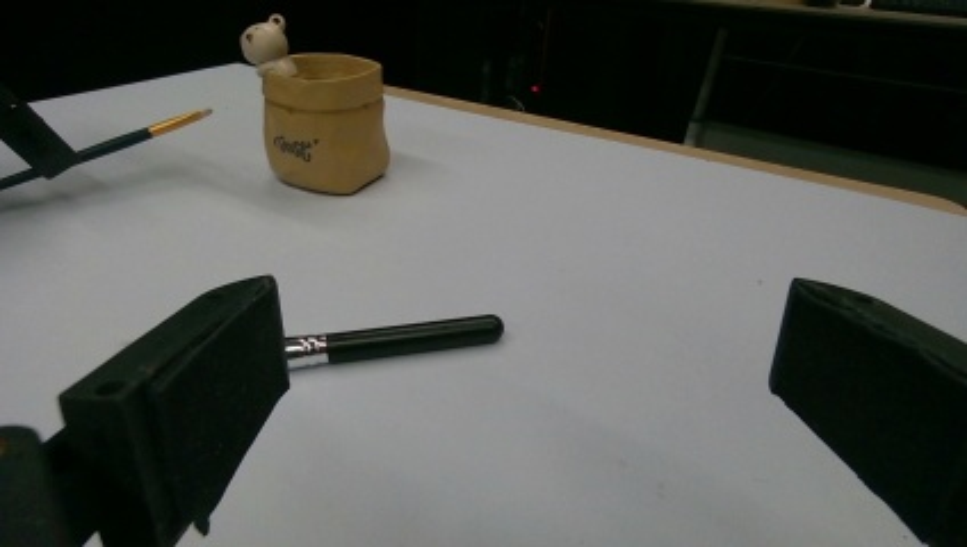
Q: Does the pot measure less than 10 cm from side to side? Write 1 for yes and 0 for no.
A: 1
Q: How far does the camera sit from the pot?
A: 30.9 cm
